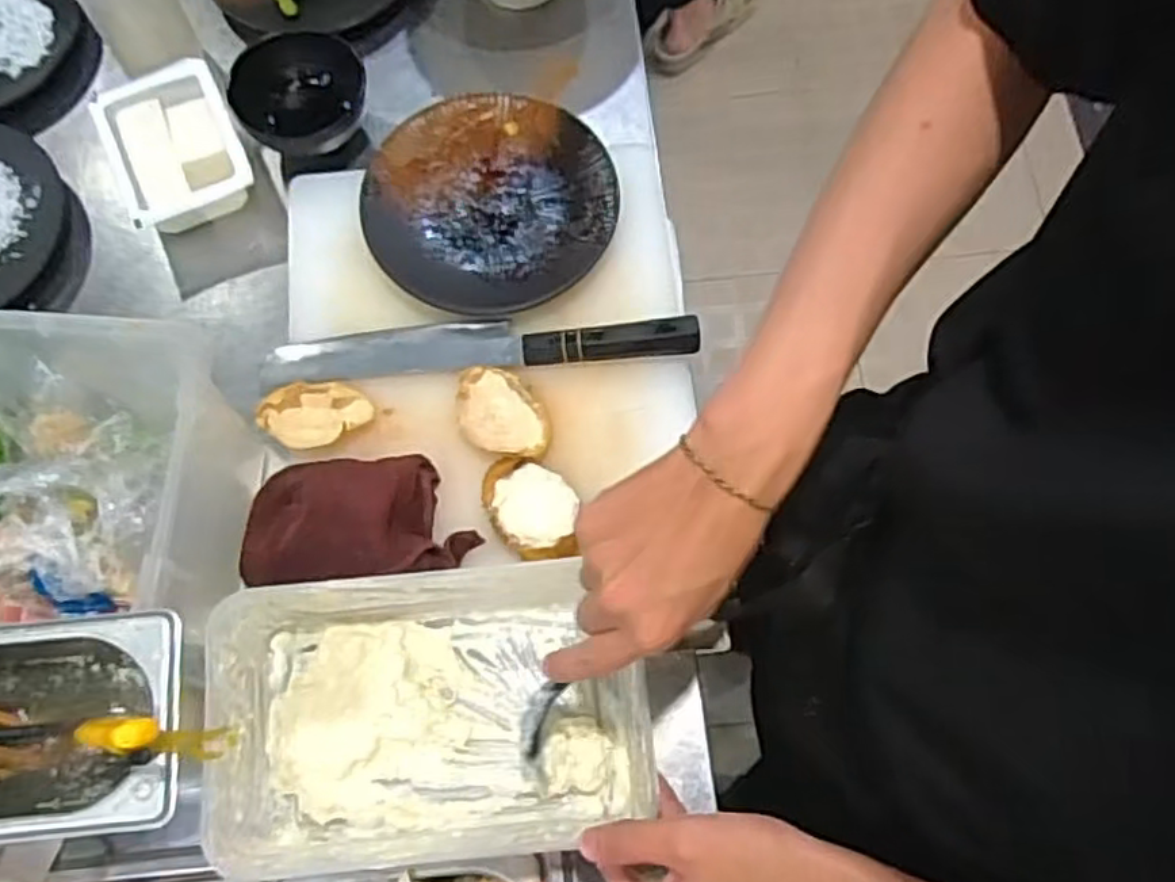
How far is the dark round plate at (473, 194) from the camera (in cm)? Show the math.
Edges: (360, 207), (619, 207)
True span across the view: about 20.6 cm
Span in the image = 619 - 360 = 259 px
Focal length: about 860 px
Depth = focal length * true span / span in the image = 860 * 20.6 / 259 = 68.4 cm
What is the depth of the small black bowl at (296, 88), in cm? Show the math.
Edges: (226, 96), (365, 96)
True span across the view: about 11.5 cm
Span in the image = 365 - 226 = 139 px
Depth = focal length * true span / span in the image = 860 * 11.5 / 139 = 71.2 cm
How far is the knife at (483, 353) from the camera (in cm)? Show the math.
Edges: (264, 364), (702, 331)
True span across the view: about 33.0 cm
Span in the image = sqrt((702 - 264)^2 + (364 - 331)^2) = 439 px
Depth = focal length * true span / span in the image = 860 * 33.0 / 439 = 64.6 cm
